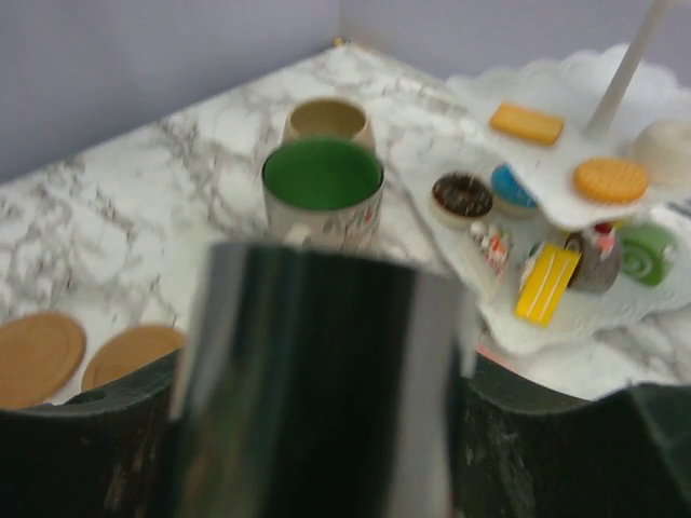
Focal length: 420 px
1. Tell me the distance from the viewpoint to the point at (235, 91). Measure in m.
0.632 m
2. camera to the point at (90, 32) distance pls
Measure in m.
0.512 m
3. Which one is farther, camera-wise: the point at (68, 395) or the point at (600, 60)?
the point at (600, 60)
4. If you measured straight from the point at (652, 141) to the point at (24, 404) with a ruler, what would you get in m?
0.520 m
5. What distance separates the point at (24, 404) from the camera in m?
0.327 m
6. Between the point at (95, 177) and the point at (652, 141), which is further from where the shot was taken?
the point at (95, 177)
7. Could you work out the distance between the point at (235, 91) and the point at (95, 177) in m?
0.242 m
